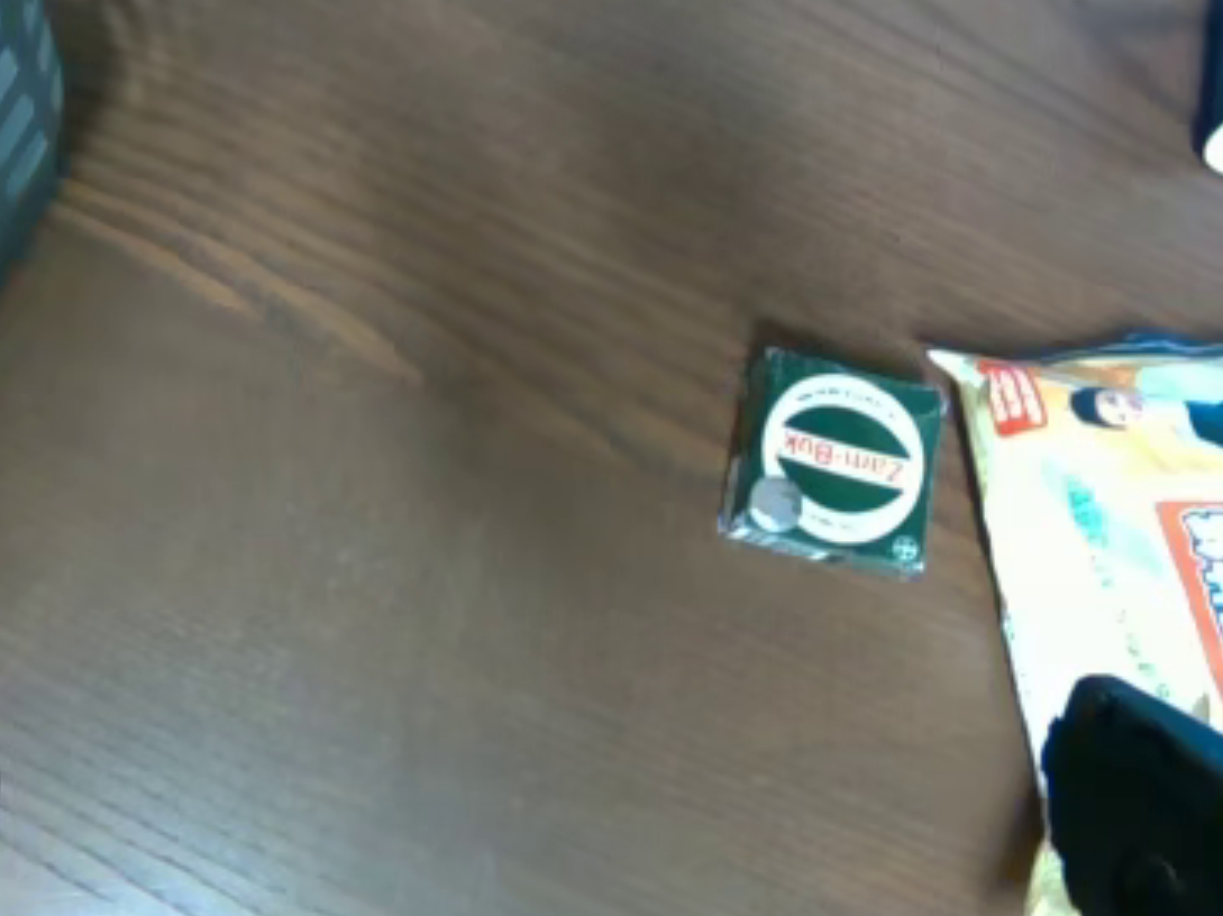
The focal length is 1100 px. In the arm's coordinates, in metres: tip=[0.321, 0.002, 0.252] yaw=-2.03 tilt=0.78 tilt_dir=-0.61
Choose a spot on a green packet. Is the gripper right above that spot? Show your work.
Green packet: pixel (833, 436)
Where the gripper would land: (385, 719)
Error right in the image: about 0.141 m
Error up in the image: about 0.089 m
Image right, in the arm's axes = (cos(yaw), sin(yaw)) = (cos(-2.03), sin(-2.03)) = (-0.443, -0.896)
Image up, in the arm's axes = (-sin(yaw), cos(yaw)) = (0.896, -0.443)
Move = error right * image right + error up * image up = 0.141 * (-0.443, -0.896) + 0.089 * (0.896, -0.443) = (0.017, -0.166) m
Goal = tip + move = (0.321, 0.002) + (0.017, -0.166) = (0.338, -0.164) m
Distance to move = sqrt(0.017^2 + (-0.166)^2) = 0.167 m
Lined up (within 0.02 m)? 0.167 >= 0.02, so no
